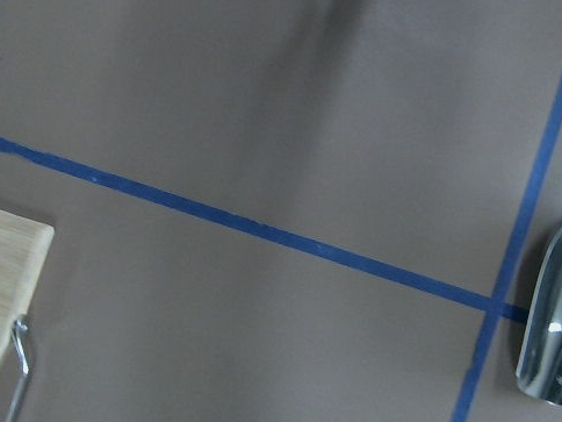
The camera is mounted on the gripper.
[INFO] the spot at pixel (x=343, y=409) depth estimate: 0.37 meters
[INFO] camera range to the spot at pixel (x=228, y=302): 0.37 meters
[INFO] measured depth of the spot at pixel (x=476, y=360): 0.37 meters
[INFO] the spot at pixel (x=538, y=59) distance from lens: 0.37 meters
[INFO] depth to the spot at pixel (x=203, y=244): 0.37 meters
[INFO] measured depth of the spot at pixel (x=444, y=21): 0.37 meters
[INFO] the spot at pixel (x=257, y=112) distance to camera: 0.37 meters
